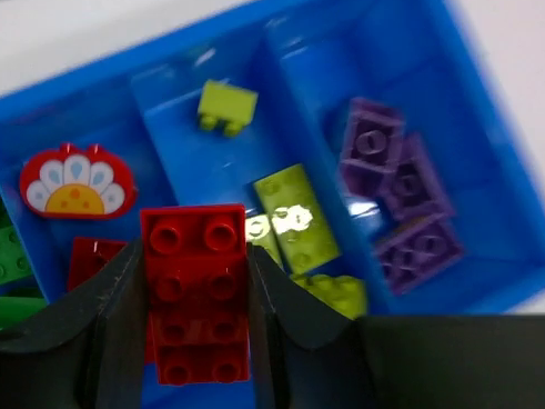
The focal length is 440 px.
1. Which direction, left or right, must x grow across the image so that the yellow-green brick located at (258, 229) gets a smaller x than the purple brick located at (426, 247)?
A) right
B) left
A)
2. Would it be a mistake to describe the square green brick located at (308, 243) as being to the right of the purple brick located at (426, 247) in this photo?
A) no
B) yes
B)
